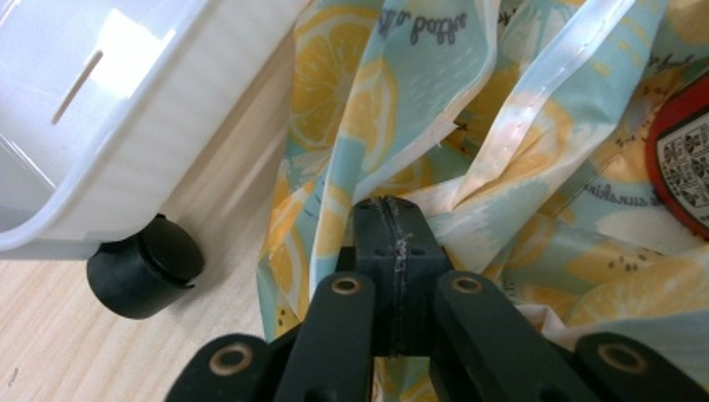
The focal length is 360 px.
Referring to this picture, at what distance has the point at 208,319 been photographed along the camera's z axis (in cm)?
15.8

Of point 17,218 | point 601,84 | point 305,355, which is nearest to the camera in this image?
point 305,355

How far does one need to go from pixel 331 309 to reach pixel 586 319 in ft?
0.24

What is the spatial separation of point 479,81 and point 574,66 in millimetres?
21

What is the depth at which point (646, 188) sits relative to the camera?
123mm

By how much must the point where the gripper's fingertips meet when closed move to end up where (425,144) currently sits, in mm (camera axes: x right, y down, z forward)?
(8, -21, -23)

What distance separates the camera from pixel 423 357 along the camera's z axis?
83 millimetres

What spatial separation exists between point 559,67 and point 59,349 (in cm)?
23.4

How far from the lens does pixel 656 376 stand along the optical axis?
0.166 feet

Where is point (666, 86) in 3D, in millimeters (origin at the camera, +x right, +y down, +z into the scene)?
(107, -39, 123)

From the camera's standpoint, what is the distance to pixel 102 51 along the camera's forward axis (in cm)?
14.8

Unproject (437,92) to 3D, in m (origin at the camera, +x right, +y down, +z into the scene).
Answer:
(0.020, -0.026, 0.088)

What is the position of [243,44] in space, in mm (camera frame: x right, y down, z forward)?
(-35, -49, 113)

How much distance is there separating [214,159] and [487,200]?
13.1cm

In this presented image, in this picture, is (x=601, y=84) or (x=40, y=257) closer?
(x=601, y=84)

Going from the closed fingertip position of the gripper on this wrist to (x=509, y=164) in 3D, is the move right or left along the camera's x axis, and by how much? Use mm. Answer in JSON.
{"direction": "right", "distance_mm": 27}

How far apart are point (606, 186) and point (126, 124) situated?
0.502 ft

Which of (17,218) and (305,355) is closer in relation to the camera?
(305,355)

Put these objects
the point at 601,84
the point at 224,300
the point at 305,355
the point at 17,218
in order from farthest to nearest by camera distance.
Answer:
the point at 224,300, the point at 17,218, the point at 601,84, the point at 305,355

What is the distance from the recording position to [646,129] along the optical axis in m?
0.12

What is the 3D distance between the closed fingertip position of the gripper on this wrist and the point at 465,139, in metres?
0.04

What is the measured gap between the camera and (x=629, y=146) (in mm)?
126

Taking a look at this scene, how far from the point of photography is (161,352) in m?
0.16

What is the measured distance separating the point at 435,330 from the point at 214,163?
134 millimetres

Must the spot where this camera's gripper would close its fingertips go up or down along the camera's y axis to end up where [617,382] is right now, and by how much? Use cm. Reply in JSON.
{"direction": "down", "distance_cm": 1.8}

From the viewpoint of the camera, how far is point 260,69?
125 millimetres

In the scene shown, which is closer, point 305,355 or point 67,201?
point 305,355
